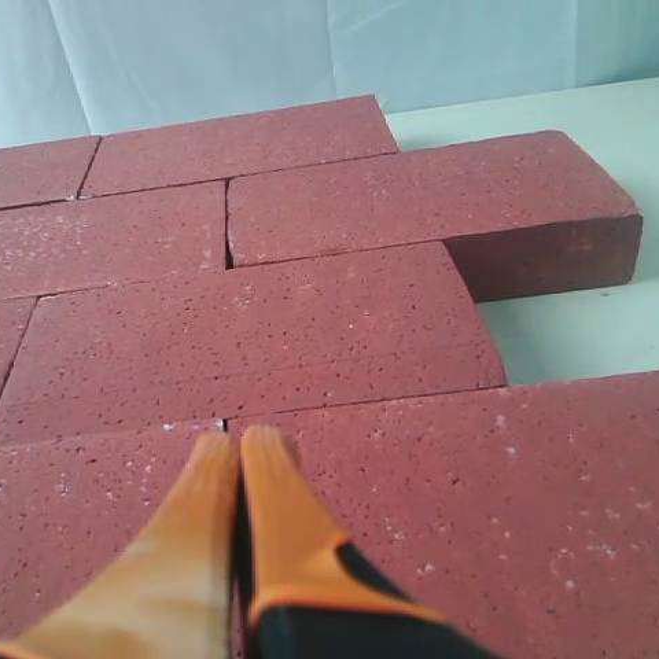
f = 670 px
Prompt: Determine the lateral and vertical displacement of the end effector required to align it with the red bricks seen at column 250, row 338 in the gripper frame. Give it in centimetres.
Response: Right by 0.5 centimetres, then down by 6.6 centimetres.

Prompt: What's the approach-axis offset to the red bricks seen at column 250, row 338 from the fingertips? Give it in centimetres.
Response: 21.4 centimetres.

